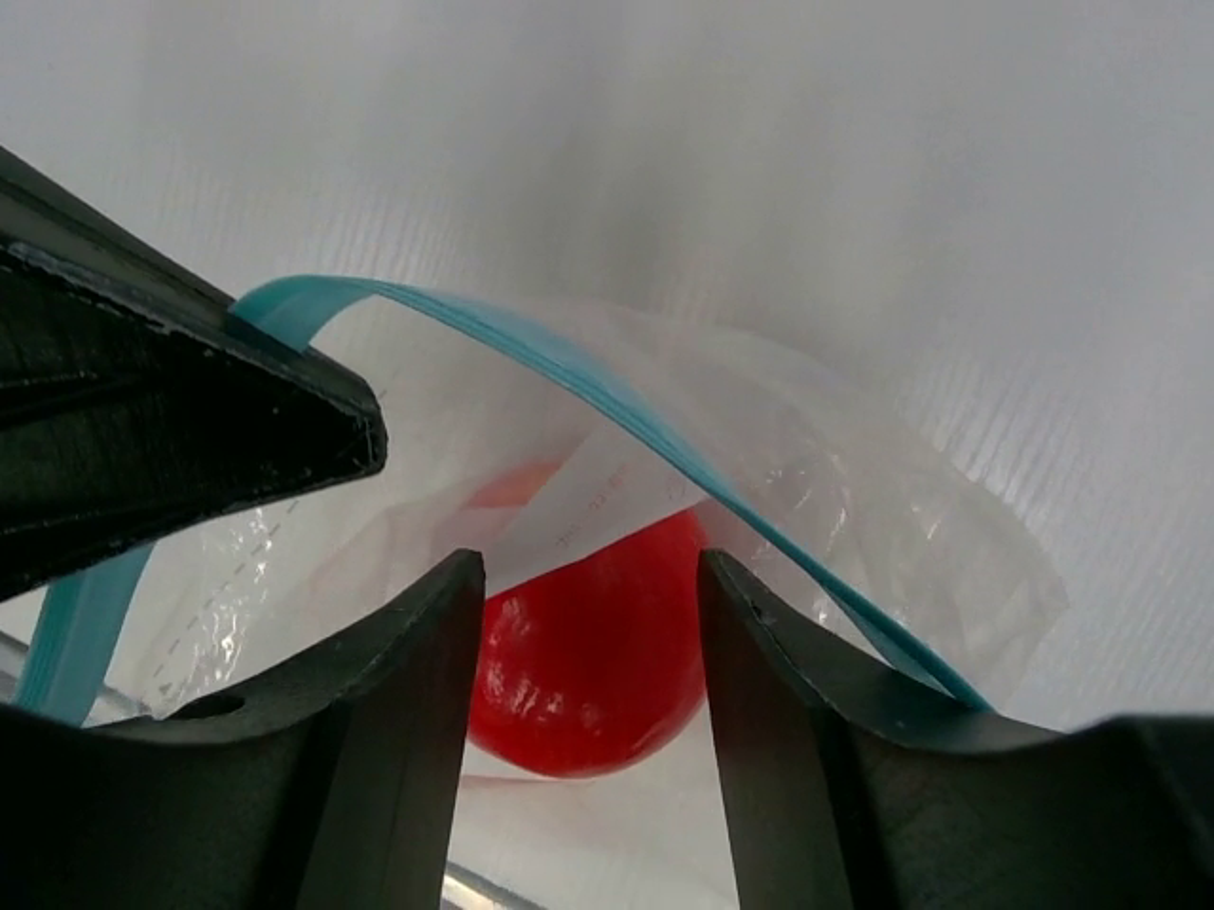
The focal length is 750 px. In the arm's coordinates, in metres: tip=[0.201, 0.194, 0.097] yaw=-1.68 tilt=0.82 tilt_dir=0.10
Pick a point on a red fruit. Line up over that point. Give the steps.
Red fruit: pixel (592, 668)
Spot straight below the gripper: (614, 539)
Gap right in the picture: about -0.004 m
Gap up in the picture: about -0.031 m
Picture right, in the arm's axes = (cos(yaw), sin(yaw)) = (cos(-1.68), sin(-1.68)) = (-0.109, -0.994)
Picture up, in the arm's axes = (-sin(yaw), cos(yaw)) = (0.994, -0.109)
Move = gap right * picture right + gap up * picture up = -0.004 * (-0.109, -0.994) + (-0.031) * (0.994, -0.109) = (-0.030, 0.007) m
New position = tip + move = (0.201, 0.194) + (-0.030, 0.007) = (0.171, 0.201) m
Length of the move = sqrt((-0.030)^2 + 0.007^2) = 0.031 m
Lined up to begin with (within 0.02 m)? 0.031 >= 0.02, so no
